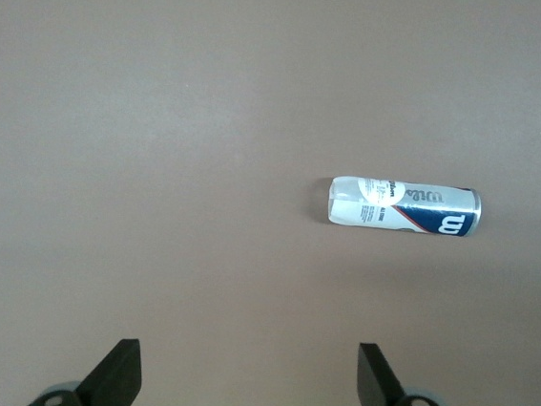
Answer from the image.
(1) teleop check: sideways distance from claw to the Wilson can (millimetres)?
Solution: Right 176 mm.
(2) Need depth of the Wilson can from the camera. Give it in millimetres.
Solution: Approximately 536 mm.
